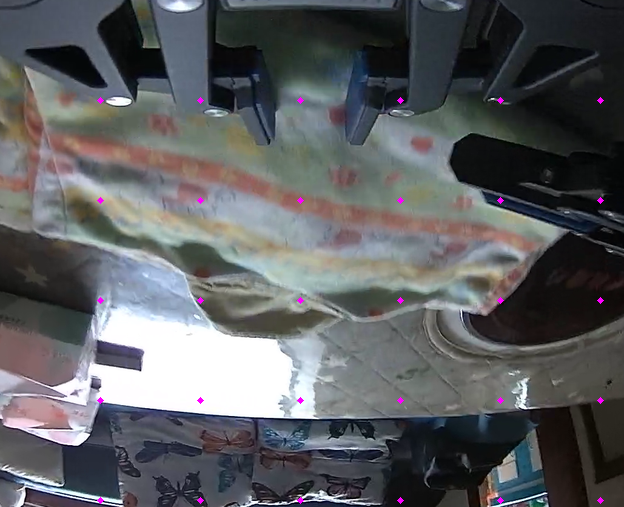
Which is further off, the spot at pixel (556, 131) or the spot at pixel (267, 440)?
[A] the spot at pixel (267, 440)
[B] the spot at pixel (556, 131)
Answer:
[A] the spot at pixel (267, 440)
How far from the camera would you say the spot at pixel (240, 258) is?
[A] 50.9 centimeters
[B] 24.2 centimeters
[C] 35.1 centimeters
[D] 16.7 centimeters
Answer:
[B] 24.2 centimeters
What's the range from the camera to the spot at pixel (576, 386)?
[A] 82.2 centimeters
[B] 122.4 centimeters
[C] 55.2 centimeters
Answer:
[C] 55.2 centimeters
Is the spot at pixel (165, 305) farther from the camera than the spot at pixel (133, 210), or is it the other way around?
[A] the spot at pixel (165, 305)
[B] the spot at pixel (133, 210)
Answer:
[A] the spot at pixel (165, 305)
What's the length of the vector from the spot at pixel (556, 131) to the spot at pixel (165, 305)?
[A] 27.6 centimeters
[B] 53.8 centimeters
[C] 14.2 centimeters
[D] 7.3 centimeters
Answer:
[A] 27.6 centimeters
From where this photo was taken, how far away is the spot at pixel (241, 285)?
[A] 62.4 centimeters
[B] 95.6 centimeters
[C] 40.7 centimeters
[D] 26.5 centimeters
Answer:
[D] 26.5 centimeters
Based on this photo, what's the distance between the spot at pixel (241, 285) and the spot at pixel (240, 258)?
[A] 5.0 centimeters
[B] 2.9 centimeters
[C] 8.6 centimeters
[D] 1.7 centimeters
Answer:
[B] 2.9 centimeters
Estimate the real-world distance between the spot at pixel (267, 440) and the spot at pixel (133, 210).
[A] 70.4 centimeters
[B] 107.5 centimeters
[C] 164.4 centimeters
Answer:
[C] 164.4 centimeters
